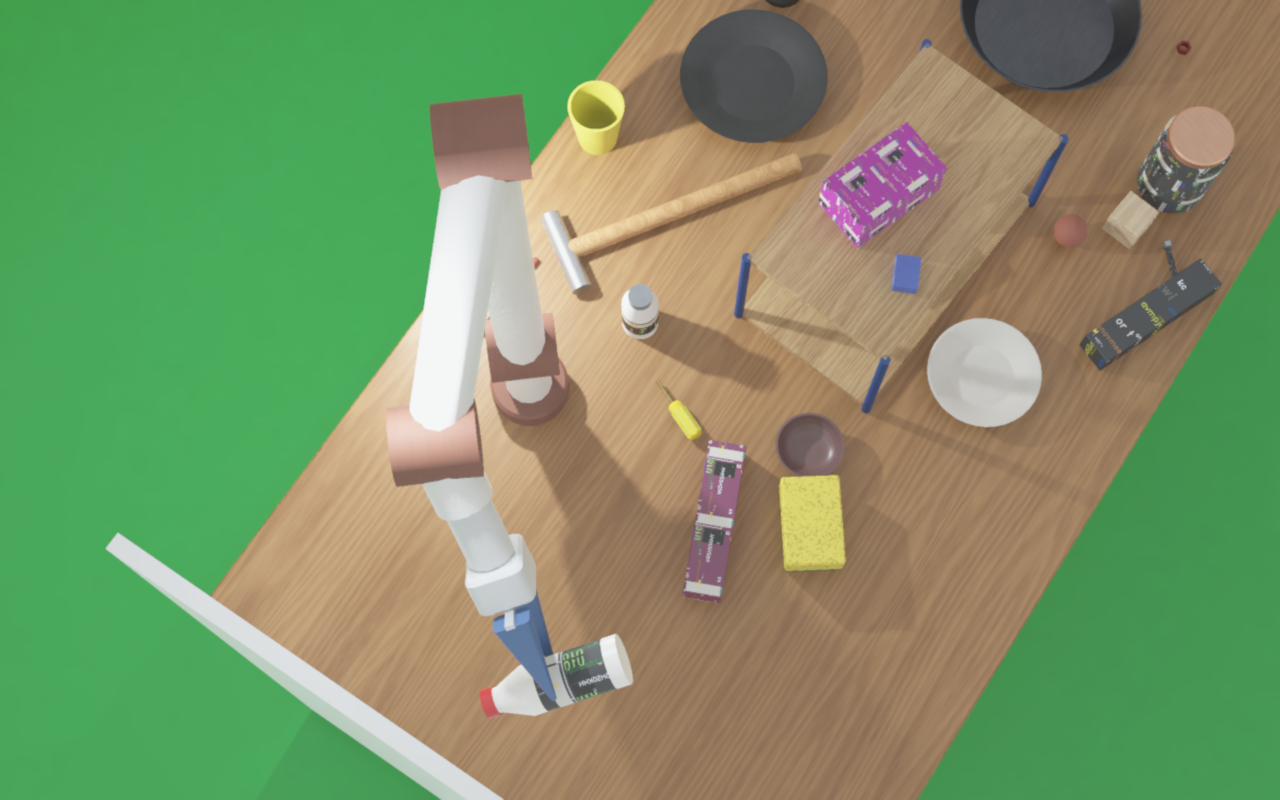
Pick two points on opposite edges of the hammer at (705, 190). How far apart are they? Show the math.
Actual span ~ 33.9 cm
Edges: (556, 256), (793, 153)
Apparent span = sqrt((793 - 556)**2 + (256 - 153)**2) = 258 px
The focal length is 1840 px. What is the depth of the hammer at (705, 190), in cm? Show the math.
Distance = focal length * actual span / apparent span = 1840 * 33.9 / 258 = 241.8 cm
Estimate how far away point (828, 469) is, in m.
2.268
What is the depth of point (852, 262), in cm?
215.8
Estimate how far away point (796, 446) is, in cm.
229.0
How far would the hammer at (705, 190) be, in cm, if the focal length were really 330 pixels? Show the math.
Distance = focal length * actual span / apparent span = 330 * 33.9 / 258 = 43.4 cm
